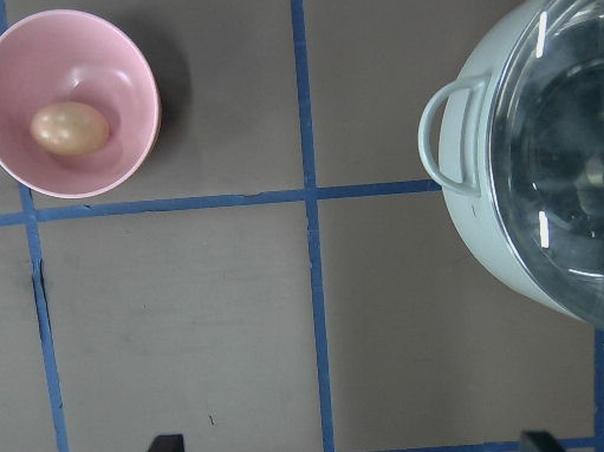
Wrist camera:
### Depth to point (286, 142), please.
~45.6 cm

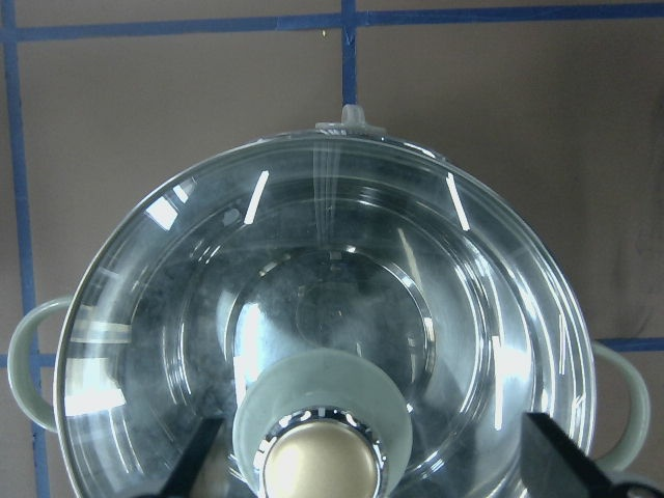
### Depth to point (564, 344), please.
~21.7 cm

